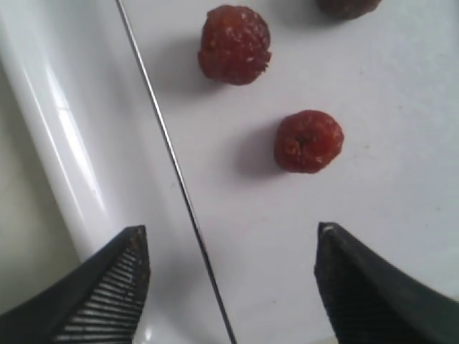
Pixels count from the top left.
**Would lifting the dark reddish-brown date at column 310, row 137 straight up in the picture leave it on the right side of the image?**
yes

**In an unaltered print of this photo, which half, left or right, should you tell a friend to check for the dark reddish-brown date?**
right

